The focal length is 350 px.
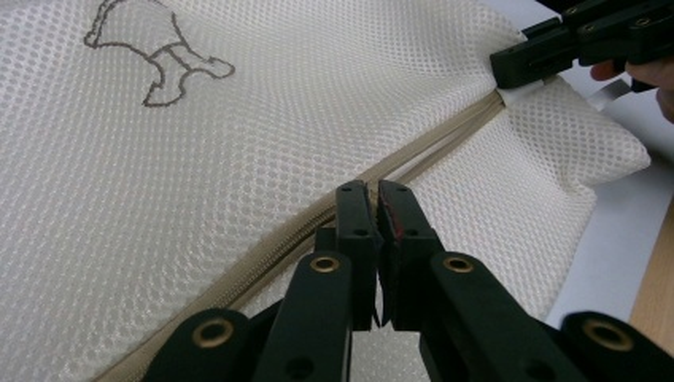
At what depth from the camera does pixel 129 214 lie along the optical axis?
129mm

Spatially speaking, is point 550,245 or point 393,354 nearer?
point 393,354

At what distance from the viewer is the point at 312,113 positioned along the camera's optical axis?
0.179 metres

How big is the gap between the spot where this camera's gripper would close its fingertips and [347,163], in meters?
0.048

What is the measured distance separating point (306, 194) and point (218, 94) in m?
0.086

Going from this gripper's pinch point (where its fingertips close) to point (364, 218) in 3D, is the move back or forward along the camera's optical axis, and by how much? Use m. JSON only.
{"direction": "back", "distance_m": 0.026}

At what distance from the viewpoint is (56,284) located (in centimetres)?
10.1

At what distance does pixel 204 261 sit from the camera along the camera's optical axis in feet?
0.343

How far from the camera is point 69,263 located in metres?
0.108

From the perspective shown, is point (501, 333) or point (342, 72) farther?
point (342, 72)

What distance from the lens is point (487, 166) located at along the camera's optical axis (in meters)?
0.203

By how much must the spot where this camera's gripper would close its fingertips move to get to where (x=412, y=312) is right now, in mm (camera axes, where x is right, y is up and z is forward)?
(7, -22, -33)

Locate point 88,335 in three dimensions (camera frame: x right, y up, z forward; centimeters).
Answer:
(-6.6, -3.9, 9.1)

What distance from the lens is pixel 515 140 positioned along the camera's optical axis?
0.226 m

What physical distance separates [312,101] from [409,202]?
0.364ft

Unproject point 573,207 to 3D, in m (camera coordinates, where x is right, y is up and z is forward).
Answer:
(0.143, -0.010, 0.205)

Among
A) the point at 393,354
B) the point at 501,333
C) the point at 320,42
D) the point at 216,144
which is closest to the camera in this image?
the point at 501,333

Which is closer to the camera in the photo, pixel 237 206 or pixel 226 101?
pixel 237 206

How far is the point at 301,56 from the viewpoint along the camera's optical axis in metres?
0.216

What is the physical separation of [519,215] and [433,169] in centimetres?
5.5

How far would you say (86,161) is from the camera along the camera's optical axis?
5.66 inches

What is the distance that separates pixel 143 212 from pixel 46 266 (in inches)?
1.29

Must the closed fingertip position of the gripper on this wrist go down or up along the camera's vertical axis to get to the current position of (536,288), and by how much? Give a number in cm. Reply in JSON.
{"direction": "down", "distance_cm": 4.2}

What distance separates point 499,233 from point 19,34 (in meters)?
0.255

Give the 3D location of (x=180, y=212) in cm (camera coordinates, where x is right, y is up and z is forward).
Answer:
(-5.6, -0.8, 12.5)

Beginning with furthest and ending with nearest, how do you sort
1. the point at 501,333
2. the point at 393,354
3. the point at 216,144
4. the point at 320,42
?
the point at 320,42 > the point at 216,144 > the point at 393,354 > the point at 501,333

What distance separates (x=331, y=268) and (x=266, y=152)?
0.311ft
